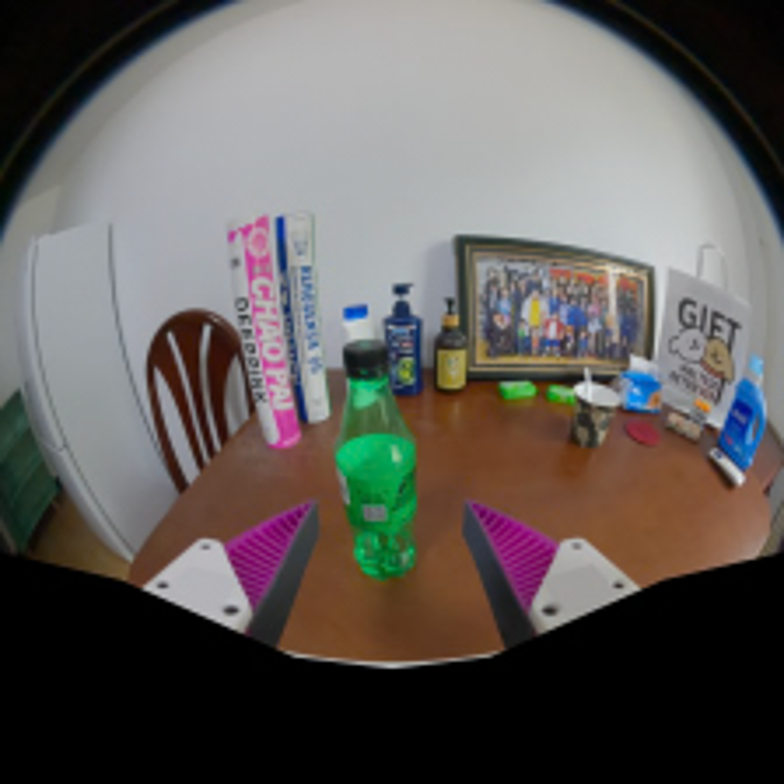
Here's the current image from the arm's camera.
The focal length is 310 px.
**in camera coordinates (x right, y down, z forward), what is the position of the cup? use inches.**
13.1, 1.3, 16.9

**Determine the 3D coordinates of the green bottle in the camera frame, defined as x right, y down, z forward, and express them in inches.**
-0.5, 1.6, 8.4

